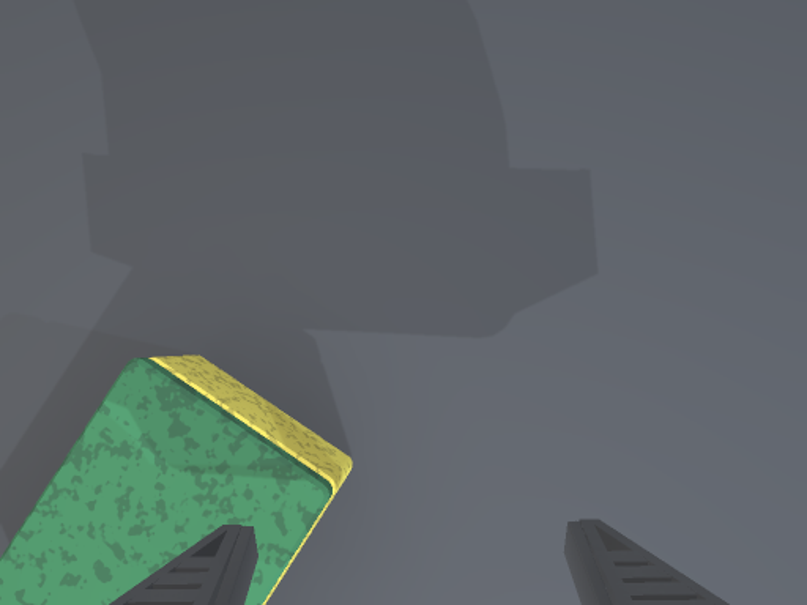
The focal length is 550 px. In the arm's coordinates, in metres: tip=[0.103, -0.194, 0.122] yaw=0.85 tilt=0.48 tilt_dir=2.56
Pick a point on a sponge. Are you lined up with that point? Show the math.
Sponge: pixel (171, 487)
Spot straight below the gripper: (421, 474)
Error right in the image: about -0.056 m
Error up in the image: about 0.004 m
Image right, in the arm's axes = (cos(yaw), sin(yaw)) = (cos(0.85), sin(0.85)) = (0.660, 0.751)
Image up, in the arm's axes = (-sin(yaw), cos(yaw)) = (-0.751, 0.660)
Move = error right * image right + error up * image up = -0.056 * (0.660, 0.751) + 0.004 * (-0.751, 0.660) = (-0.040, -0.039) m
Target = tip + move = (0.103, -0.194) + (-0.040, -0.039) = (0.063, -0.233) m
Length of the move = sqrt((-0.040)^2 + (-0.039)^2) = 0.056 m
Lined up (within 0.02 m)? 0.056 >= 0.02, so no
